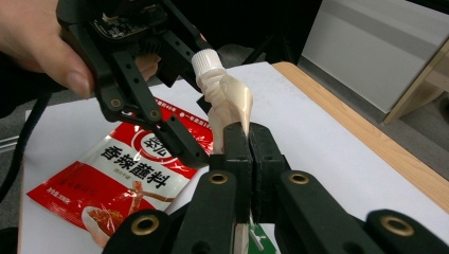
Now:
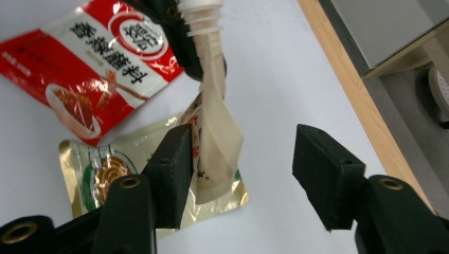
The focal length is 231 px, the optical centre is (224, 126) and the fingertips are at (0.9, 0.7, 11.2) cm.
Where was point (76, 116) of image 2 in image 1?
[109, 233]
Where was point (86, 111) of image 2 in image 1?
[117, 225]
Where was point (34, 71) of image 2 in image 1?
[72, 198]
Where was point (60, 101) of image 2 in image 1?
[95, 220]
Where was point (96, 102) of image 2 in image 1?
[126, 213]
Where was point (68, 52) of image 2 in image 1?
[100, 174]
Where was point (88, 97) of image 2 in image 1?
[119, 211]
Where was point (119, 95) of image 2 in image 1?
[146, 202]
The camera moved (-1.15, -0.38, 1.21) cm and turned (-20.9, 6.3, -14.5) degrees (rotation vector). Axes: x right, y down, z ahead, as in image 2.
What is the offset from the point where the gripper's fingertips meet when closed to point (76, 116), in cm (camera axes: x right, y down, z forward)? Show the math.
Same point in image 1: (109, 233)
Lens distortion: small
Without the rotation = (109, 233) rotated by (20.9, -6.3, 14.5) degrees = (73, 112)
Disparity in y = 112 − 116 = -4 px, too small to triangulate
Estimated depth ≈ 24.5 cm
Right of the camera = (x − centre x) × depth / focal length = (76 − 224) × 24.5 / 231 = -15.7 cm
Down from the camera = (y − centre y) × depth / focal length = (116 − 126) × 24.5 / 231 = -1.1 cm
Offset = (right, down, depth) − fingertips = (-15.7, -1.1, 24.5) − (0.9, 0.7, 11.2) = (-16.6, -1.8, 13.3) cm
Would the fingertips close on that exact spot? no
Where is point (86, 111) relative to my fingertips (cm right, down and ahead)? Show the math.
Same point in image 1: (117, 225)
Lens distortion: small
Without the rotation = (117, 225) rotated by (20.9, -6.3, 14.5) degrees = (81, 107)
Disparity in x = 81 − 86 = -5 px, too small to triangulate
Estimated depth ≈ 24.8 cm
Right of the camera = (x − centre x) × depth / focal length = (86 − 224) × 24.8 / 231 = -14.8 cm
Down from the camera = (y − centre y) × depth / focal length = (111 − 126) × 24.8 / 231 = -1.6 cm
Offset = (right, down, depth) − fingertips = (-14.8, -1.6, 24.8) − (0.9, 0.7, 11.2) = (-15.7, -2.3, 13.6) cm
Would the fingertips close on that exact spot? no
